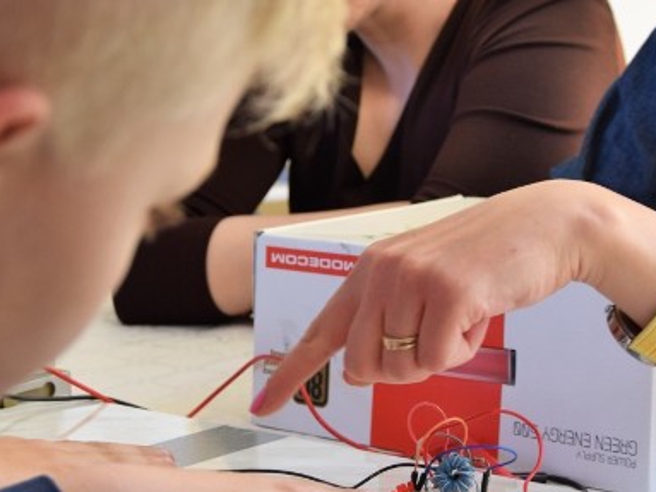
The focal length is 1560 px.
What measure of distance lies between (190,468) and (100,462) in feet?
0.20

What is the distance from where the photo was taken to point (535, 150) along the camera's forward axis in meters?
1.91

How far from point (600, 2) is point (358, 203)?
1.39 ft

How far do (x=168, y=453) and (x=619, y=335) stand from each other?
345 millimetres

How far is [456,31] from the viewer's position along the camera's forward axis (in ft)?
6.74

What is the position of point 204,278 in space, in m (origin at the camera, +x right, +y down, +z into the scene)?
(-0.14, 0.04, 1.74)

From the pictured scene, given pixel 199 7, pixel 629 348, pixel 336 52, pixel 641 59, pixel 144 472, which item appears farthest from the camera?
pixel 641 59

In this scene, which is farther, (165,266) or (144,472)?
(165,266)

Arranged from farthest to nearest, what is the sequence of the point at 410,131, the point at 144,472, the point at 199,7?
the point at 410,131, the point at 144,472, the point at 199,7

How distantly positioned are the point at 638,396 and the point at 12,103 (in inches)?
30.4

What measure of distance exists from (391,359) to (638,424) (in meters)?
0.22

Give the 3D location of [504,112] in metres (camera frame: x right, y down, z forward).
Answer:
(0.22, -0.16, 1.92)

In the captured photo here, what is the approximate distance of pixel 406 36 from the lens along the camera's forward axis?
6.95ft

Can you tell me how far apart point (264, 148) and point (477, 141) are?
34 cm

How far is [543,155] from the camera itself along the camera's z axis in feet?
6.28

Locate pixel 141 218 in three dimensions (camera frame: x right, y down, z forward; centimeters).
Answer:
(-8, -1, 65)

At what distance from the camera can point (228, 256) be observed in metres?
1.73

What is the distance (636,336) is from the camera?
1.16 m

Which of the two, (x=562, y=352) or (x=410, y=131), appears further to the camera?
(x=410, y=131)

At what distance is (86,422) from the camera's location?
4.36 feet

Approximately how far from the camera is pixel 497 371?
4.20 feet

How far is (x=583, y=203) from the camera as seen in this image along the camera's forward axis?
45.1 inches

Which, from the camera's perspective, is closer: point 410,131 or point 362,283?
point 362,283
